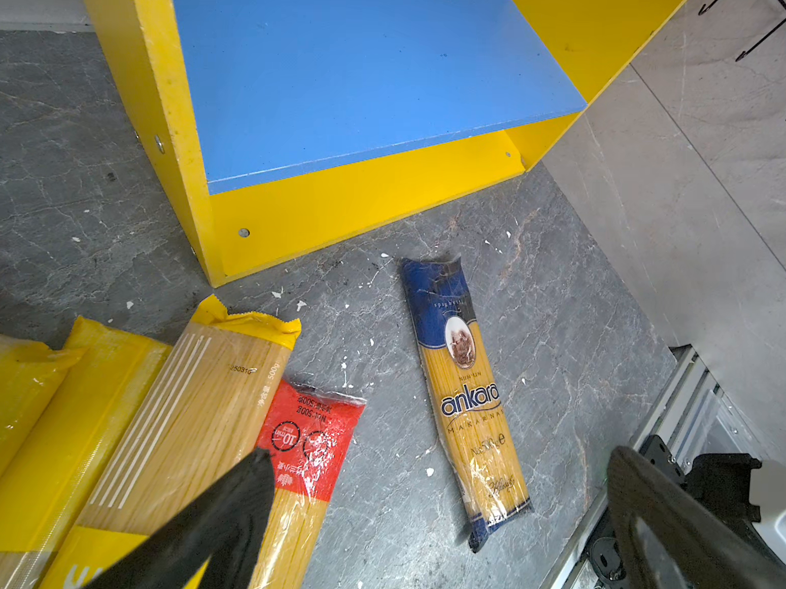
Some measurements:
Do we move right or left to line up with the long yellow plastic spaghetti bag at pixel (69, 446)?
left
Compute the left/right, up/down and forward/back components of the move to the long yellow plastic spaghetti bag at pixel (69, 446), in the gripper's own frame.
239 mm to the left, 102 mm down, 92 mm forward
